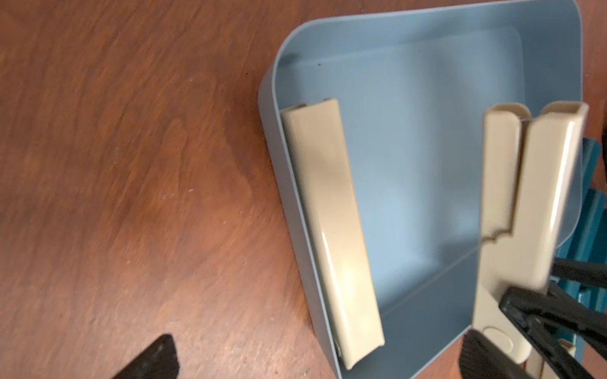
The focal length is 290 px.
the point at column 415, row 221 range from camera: 21.1 centimetres
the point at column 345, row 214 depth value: 14.0 centimetres
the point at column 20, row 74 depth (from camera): 11.5 centimetres
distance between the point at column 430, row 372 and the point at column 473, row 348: 20.2 centimetres
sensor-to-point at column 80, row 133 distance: 12.5 centimetres
